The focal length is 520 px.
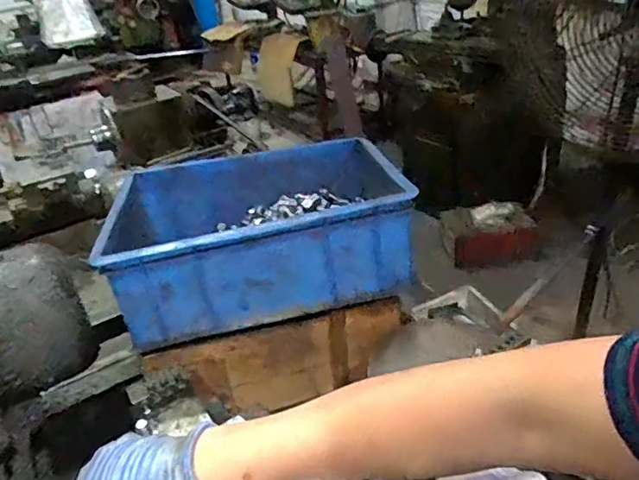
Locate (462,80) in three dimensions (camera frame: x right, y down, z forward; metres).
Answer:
(0.651, -0.726, 2.383)

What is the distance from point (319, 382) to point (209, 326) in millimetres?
195

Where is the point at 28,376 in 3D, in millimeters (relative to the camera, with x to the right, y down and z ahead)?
(-363, 171, 653)

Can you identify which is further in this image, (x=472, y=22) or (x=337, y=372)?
(x=472, y=22)

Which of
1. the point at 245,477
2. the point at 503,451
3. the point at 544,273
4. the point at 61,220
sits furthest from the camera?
the point at 544,273

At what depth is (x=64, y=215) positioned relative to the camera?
1.219m

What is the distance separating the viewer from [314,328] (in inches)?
28.17

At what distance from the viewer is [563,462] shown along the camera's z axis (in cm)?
29.5

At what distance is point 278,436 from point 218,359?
14.87 inches

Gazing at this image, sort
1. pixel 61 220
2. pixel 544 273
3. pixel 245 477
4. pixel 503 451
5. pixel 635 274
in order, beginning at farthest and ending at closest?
pixel 544 273, pixel 635 274, pixel 61 220, pixel 245 477, pixel 503 451

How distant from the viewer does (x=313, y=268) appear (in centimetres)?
66.3

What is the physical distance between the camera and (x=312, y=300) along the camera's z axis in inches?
27.12

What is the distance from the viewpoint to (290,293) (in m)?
0.676

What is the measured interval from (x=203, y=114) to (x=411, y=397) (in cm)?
122.1

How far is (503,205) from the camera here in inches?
92.49

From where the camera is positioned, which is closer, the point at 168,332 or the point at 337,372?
the point at 168,332

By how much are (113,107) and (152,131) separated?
105 mm

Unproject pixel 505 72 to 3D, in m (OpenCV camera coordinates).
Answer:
(0.771, -0.693, 2.167)

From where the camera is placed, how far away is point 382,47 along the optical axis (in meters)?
2.561

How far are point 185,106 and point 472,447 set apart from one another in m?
1.283

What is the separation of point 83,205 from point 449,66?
1773 mm

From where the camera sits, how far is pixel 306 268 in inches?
26.01
